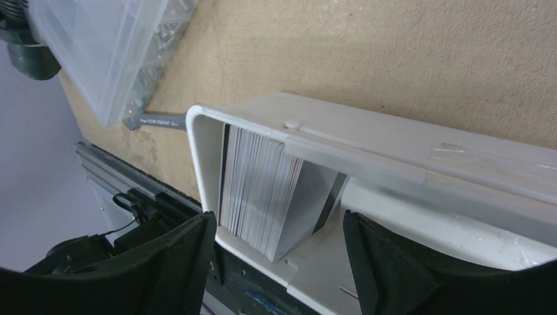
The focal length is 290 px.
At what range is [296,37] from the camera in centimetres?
16.3

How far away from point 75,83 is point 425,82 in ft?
1.006

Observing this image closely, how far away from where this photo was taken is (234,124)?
133mm

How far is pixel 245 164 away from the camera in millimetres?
150

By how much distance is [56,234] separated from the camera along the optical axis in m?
0.549

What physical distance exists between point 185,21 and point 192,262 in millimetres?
170

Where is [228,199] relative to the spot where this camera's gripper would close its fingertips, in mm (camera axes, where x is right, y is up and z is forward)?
(-31, 3, 24)

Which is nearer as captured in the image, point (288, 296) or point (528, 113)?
point (528, 113)

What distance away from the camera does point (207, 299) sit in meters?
0.415

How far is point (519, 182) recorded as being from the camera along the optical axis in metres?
0.086

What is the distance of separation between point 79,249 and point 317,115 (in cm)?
30.3

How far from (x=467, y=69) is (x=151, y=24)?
0.186 meters

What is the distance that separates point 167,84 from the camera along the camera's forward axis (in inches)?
10.41

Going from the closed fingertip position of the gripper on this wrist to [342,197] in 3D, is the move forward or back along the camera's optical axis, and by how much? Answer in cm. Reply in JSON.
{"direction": "forward", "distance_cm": 3.4}

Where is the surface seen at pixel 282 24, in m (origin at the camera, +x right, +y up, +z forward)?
(-0.001, 0.080, 0.165)

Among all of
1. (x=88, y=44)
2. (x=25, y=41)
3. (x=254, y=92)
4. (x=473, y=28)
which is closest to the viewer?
(x=473, y=28)

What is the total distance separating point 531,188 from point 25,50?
47.5 cm

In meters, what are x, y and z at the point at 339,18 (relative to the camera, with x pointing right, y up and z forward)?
(0.028, 0.073, 0.144)

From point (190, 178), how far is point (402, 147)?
0.836ft

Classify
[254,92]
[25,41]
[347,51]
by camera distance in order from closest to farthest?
1. [347,51]
2. [254,92]
3. [25,41]

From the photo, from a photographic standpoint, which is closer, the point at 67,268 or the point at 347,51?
the point at 347,51

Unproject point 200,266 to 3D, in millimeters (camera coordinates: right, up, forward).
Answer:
(-40, -50, 137)

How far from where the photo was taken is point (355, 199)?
176 millimetres

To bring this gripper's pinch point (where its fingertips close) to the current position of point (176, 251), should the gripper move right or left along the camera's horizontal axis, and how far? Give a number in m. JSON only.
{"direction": "left", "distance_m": 0.040}

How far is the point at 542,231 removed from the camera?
74mm

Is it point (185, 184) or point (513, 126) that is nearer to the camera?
point (513, 126)

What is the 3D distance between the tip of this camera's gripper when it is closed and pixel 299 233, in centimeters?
3.0
